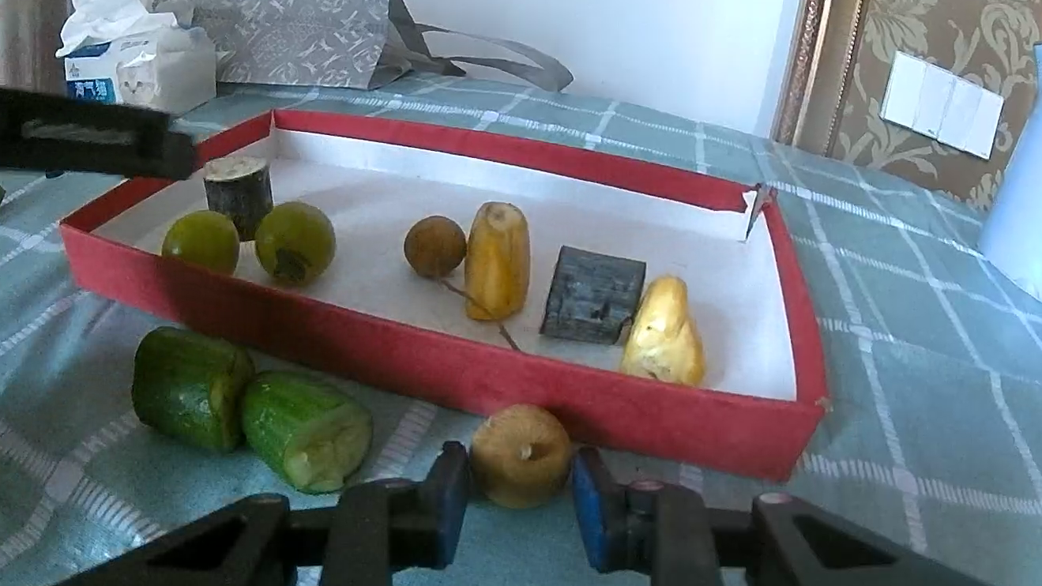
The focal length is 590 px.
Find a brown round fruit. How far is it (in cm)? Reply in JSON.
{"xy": [434, 243], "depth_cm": 25.2}
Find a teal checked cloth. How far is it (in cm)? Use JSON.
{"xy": [973, 447], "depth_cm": 20.2}
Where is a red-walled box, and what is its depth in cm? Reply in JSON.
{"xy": [412, 360], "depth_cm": 18.7}
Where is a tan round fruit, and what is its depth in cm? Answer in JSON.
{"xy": [521, 456], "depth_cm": 14.2}
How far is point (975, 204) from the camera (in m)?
0.612
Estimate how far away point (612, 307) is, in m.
0.215
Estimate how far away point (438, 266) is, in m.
0.255
